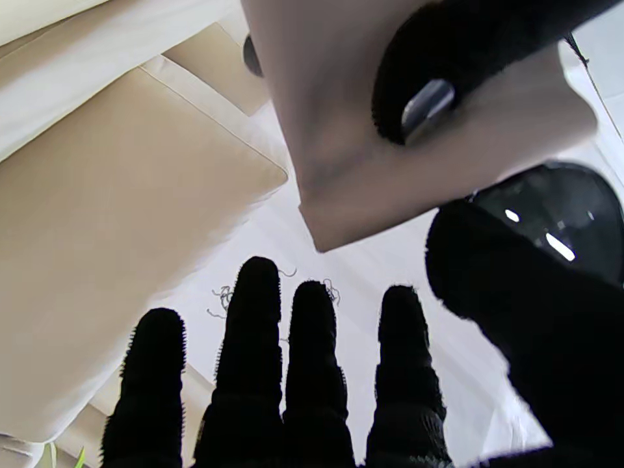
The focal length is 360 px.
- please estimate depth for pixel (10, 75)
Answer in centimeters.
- 34.7 cm
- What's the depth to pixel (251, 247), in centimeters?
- 46.5 cm
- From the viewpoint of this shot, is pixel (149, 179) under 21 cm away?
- nope
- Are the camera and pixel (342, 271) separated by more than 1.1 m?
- nope
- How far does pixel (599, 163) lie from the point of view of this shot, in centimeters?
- 82.4 cm
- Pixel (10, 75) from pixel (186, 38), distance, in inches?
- 7.2 in
